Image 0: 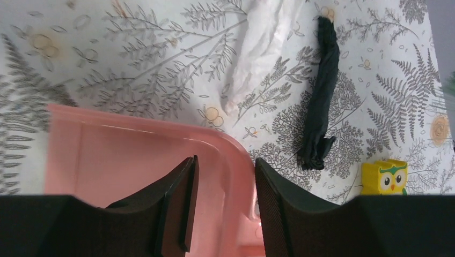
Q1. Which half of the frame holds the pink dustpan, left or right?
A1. Left

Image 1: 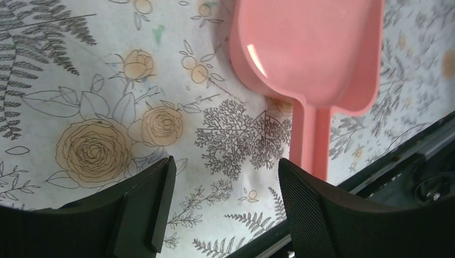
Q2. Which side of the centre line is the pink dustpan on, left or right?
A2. Right

